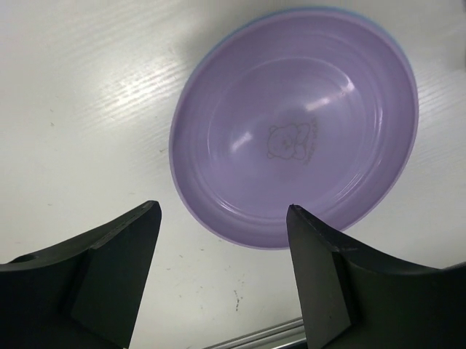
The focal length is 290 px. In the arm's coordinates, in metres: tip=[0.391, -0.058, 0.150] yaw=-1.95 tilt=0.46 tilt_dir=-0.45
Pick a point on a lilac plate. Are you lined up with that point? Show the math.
Lilac plate: pixel (296, 113)
Where the gripper would land: (222, 151)
Error right in the picture ≈ 0.060 m
Error up in the picture ≈ 0.030 m
Picture right, in the arm's axes = (cos(yaw), sin(yaw)) = (cos(-1.95), sin(-1.95)) = (-0.370, -0.929)
Picture up, in the arm's axes = (-sin(yaw), cos(yaw)) = (0.929, -0.370)
Move = error right * picture right + error up * picture up = 0.060 * (-0.370, -0.929) + 0.030 * (0.929, -0.370) = (0.006, -0.067) m
New position = tip + move = (0.391, -0.058) + (0.006, -0.067) = (0.397, -0.125) m
Distance to move = sqrt(0.006^2 + (-0.067)^2) = 0.067 m
Lined up (within 0.02 m)? 0.067 >= 0.02, so no
